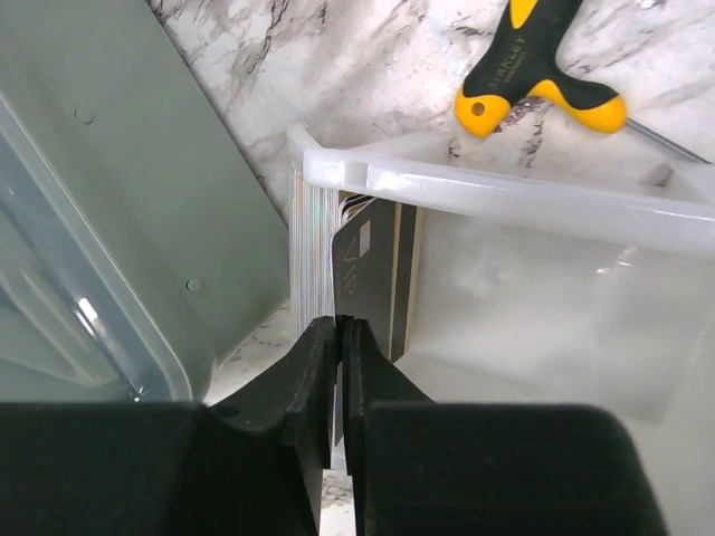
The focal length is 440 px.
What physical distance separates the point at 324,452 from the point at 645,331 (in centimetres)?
14.3

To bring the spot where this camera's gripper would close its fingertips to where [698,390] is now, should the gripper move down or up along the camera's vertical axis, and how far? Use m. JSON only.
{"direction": "down", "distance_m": 0.028}

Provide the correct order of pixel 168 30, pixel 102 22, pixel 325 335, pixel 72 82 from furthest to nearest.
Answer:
pixel 168 30
pixel 102 22
pixel 72 82
pixel 325 335

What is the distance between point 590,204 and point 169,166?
0.154 meters

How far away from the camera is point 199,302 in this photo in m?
0.159

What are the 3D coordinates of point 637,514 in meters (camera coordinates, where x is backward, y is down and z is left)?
(-0.029, 0.016, -0.018)

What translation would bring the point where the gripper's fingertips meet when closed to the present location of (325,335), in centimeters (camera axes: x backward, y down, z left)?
(2.2, -0.1, 0.4)

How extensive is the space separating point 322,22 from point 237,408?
0.174 m

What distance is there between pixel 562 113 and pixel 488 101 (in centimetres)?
3.0

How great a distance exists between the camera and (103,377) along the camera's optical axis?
13.1cm

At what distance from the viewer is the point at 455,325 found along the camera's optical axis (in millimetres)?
213

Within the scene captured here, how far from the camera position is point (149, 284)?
141 mm

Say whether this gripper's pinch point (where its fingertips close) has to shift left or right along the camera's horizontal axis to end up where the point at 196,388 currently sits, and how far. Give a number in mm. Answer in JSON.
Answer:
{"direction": "left", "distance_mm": 47}

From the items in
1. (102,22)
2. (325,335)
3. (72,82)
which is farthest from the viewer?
(102,22)

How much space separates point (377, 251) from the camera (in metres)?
0.162

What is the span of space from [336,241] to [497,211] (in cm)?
5.1

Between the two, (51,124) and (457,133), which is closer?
(51,124)

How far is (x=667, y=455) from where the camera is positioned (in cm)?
18.9

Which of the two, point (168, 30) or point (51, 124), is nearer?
point (51, 124)

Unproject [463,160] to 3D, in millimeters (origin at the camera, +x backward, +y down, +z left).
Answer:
(-185, -48, -43)

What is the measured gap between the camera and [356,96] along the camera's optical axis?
194 millimetres

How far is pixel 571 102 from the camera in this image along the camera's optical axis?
0.150 m

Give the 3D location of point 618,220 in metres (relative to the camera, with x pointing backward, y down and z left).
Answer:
(-0.095, -0.012, -0.056)

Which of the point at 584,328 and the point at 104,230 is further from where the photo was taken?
the point at 584,328

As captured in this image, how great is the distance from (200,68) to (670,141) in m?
0.213

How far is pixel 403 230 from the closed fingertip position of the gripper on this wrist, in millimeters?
52

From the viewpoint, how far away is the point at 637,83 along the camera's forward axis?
0.493 feet
